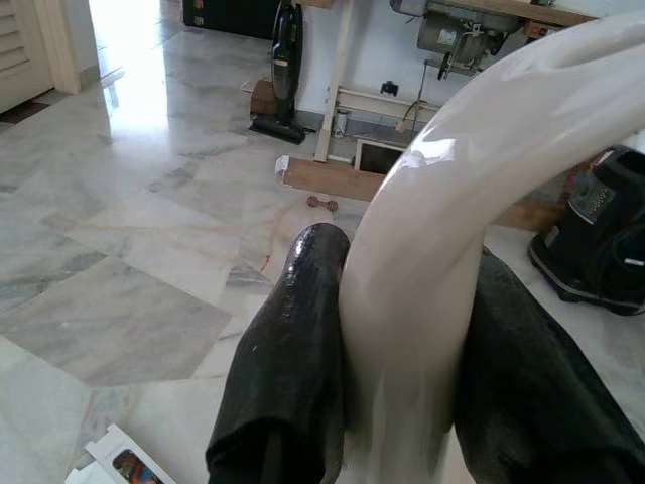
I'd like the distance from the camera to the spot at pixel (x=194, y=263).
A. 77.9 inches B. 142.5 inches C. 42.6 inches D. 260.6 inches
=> C.
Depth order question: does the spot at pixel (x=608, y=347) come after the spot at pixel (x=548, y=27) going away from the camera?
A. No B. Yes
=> A.
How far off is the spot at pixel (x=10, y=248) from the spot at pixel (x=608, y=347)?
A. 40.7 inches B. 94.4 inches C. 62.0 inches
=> C.
